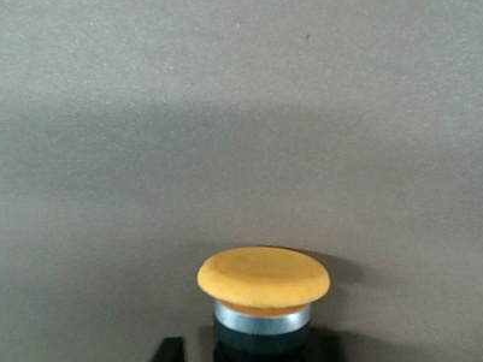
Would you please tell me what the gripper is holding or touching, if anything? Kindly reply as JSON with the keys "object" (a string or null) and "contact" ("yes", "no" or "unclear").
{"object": null, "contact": "unclear"}
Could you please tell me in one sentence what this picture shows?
The picture shows a yellow, round-topped object resembling a push button, with a silver band and a black lower part, in front of a plain grey surface.
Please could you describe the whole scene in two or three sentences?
A smooth, plain grey surface with soft bands of light and shadow fills most of the view. Near the bottom is an object with a rounded yellow cap, a silver ring beneath it and a black lower part, casting a shadow to its right. Dark shapes, possibly parts of a gripper, are visible at the bottom edge on either side of it.
What move in the gripper's own frame would carry the fingertips to the button near <254, 276>?
0.3 cm right, then 3.9 cm up, then 2.7 cm back
